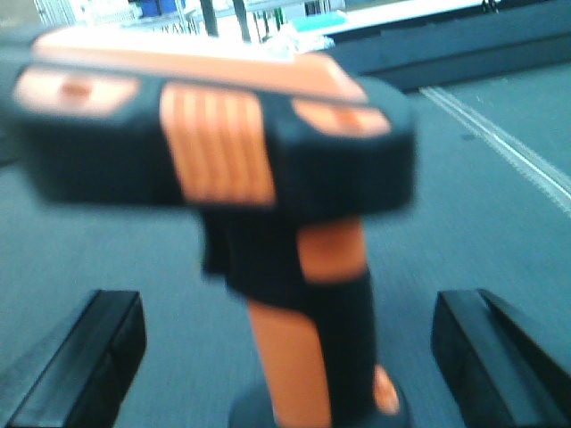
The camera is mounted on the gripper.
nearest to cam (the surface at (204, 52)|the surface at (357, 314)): The surface at (204, 52).
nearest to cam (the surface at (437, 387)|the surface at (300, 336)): The surface at (300, 336).
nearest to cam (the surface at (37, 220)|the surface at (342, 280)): The surface at (342, 280).
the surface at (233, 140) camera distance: 4 inches.
